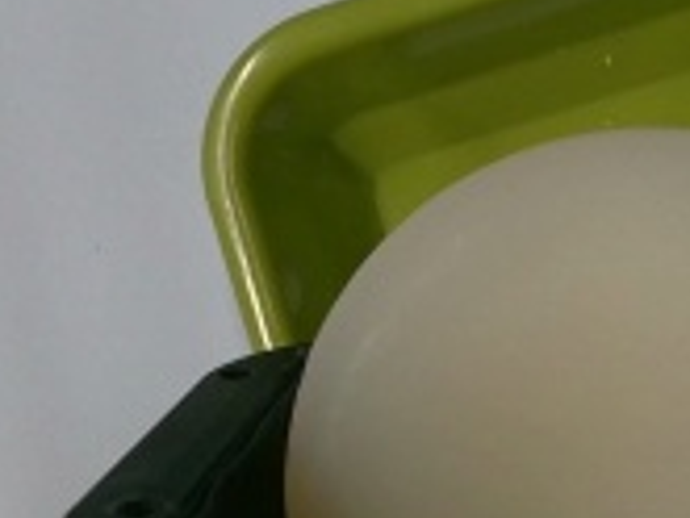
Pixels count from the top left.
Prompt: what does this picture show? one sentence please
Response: a close-up of a smooth, pale rounded object in front of a shiny green tray, with a dark gripper part at the lower left.

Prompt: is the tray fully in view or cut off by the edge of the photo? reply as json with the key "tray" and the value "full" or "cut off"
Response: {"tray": "cut off"}

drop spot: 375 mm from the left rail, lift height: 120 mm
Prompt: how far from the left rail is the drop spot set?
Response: the drop spot is set at 375 mm from the left rail.

Prompt: depth from camera for pixel column 207, row 474
Response: 73 mm

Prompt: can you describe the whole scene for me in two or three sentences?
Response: a big pale, rounded object fills the lower right, covering part of a glossy green tray with a rounded corner. a dark gripper part comes in from the bottom left, next to the pale object. the background is a plain light grey surface.

Prompt: What distance is the point located at column 650, row 478 from the camera at?
Response: 67 mm

